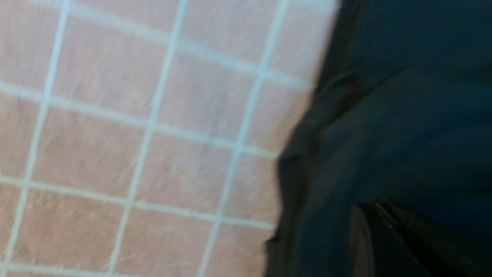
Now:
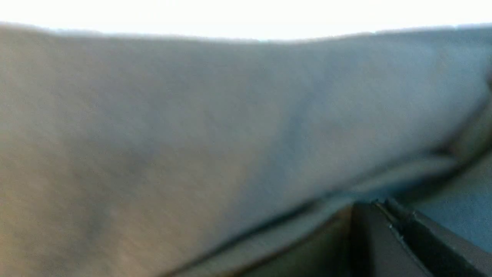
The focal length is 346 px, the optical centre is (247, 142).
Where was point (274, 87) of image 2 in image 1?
out of view
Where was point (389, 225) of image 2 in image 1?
on the gripper
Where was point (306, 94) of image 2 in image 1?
out of view
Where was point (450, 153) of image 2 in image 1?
out of view
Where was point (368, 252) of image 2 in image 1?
on the gripper
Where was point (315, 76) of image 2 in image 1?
out of view
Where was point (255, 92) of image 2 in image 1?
out of view
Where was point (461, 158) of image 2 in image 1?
out of view
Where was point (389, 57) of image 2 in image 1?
out of view
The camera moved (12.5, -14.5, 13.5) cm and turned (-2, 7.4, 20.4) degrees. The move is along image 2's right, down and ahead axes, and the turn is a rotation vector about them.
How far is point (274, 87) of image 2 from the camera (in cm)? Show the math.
Match in image 1: out of view, so can't triangulate
Depth by eye ≈ 9.7 cm
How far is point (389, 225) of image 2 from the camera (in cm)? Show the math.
Match in image 1: it moves with the camera, so can't triangulate
Depth by eye ≈ 10.0 cm
